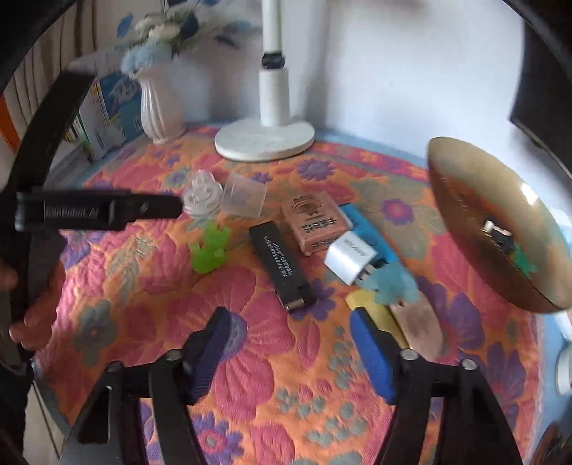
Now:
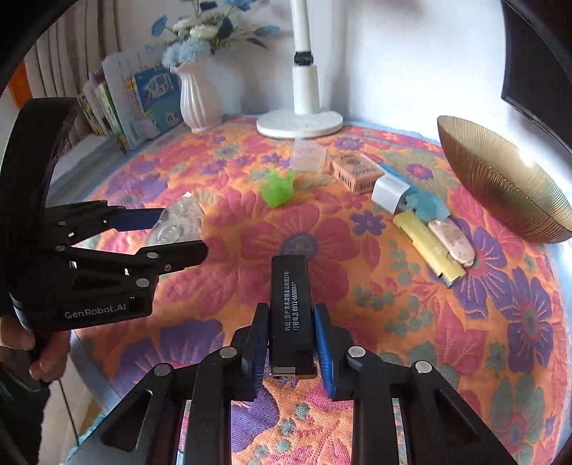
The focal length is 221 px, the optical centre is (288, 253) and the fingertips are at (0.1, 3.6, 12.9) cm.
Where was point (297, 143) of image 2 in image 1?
[236, 182]
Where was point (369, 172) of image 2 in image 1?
[326, 226]
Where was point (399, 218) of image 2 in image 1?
[354, 297]
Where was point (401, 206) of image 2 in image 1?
[359, 282]
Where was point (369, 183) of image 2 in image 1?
[323, 241]
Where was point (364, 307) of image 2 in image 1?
[288, 415]
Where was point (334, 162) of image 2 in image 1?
[284, 209]
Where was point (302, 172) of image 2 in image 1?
[247, 219]
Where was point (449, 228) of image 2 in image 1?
[417, 309]
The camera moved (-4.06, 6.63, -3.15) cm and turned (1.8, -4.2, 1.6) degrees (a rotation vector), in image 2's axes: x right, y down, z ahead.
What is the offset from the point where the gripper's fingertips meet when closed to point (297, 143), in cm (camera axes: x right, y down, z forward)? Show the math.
Same point in image 1: (236, 182)
Lens distortion: too large to triangulate
Depth ~ 22.8 cm
Right of the camera ~ 1.0 cm
Down from the camera ~ -12.4 cm
Offset = (right, down, depth) - fingertips = (1.0, -12.4, 22.8) - (0.1, 3.6, 12.9) = (0.9, -16.0, 9.9) cm
Is that point where the fingertips would close? no
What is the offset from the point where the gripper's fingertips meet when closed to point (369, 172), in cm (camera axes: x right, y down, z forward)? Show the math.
Same point in image 1: (326, 226)
Lens distortion: too large to triangulate
Depth ~ 20.5 cm
Right of the camera ~ 8.4 cm
Down from the camera ~ -8.3 cm
Offset = (right, down, depth) - fingertips = (8.4, -8.3, 20.5) - (0.1, 3.6, 12.9) = (8.3, -11.9, 7.6) cm
Is that point where the fingertips would close? no
